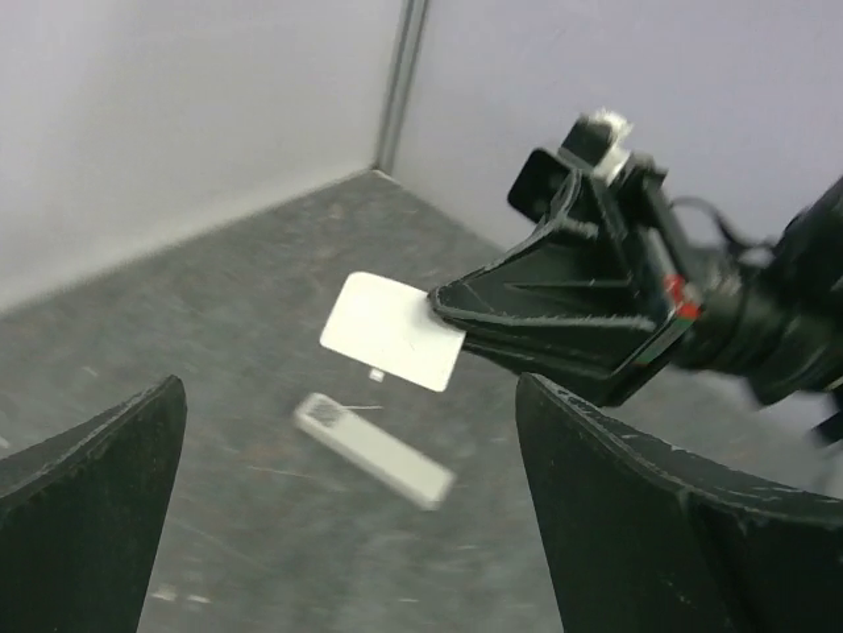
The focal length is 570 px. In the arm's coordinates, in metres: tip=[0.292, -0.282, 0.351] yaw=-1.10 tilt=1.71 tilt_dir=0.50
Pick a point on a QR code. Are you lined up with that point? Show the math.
QR code: pixel (326, 412)
Going straight down, the gripper lands: below the image
Offset right in the image ≈ 0.037 m
Offset up in the image ≈ 0.239 m
Image right, in the arm's axes = (cos(yaw), sin(yaw)) = (cos(-1.10), sin(-1.10)) = (0.454, -0.891)
Image up, in the arm's axes = (-sin(yaw), cos(yaw)) = (0.891, 0.454)
Move = offset right · image right + offset up · image up = 0.037 · (0.454, -0.891) + 0.239 · (0.891, 0.454) = (0.230, 0.076) m
Target = tip + move = (0.292, -0.282) + (0.230, 0.076) = (0.522, -0.206) m
Length of the move = √(0.230² + 0.076²) = 0.242 m
Lined up (within 0.02 m)? 0.242 ≥ 0.02, so no
